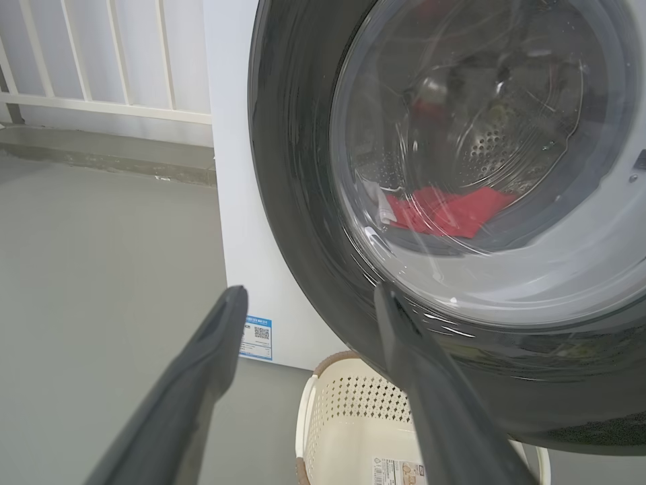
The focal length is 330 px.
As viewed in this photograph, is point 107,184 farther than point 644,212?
Yes

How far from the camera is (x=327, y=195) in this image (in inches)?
14.60

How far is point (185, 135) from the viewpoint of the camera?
3.776ft

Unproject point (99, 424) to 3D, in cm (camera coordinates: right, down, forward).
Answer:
(-33.2, 27.2, 48.5)

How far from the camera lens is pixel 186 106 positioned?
1.034m

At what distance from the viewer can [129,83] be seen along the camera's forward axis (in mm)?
1011

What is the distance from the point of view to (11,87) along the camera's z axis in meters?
1.069

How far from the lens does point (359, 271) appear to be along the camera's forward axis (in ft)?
1.316

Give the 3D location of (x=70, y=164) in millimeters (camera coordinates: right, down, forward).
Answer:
(-891, -276, 1134)

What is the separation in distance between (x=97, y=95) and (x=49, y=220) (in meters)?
0.453

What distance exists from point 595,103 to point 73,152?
4.515 feet

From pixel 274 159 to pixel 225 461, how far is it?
0.421 meters

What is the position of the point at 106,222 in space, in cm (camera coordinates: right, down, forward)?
(-59.5, -5.4, 89.9)

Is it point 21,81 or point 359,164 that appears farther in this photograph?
point 21,81

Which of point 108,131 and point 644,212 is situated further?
point 108,131

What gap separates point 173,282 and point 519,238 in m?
0.674

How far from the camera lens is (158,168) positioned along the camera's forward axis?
3.605ft

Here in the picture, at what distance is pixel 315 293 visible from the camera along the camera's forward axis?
40.0 centimetres

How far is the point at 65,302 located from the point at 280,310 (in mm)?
489

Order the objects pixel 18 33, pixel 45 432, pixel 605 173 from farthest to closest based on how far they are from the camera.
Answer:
pixel 18 33 > pixel 45 432 > pixel 605 173

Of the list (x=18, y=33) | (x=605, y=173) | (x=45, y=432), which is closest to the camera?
(x=605, y=173)

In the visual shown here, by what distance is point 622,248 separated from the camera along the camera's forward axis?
37.1cm

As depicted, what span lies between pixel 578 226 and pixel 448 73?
23.4 cm
